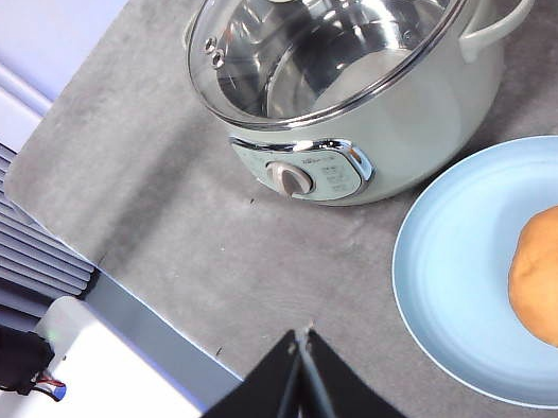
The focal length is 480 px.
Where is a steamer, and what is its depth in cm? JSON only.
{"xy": [420, 112], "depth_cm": 34.2}
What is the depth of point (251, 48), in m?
0.460
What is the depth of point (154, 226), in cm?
56.4
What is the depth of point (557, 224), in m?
0.306
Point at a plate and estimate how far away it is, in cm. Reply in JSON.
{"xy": [452, 283], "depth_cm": 37.6}
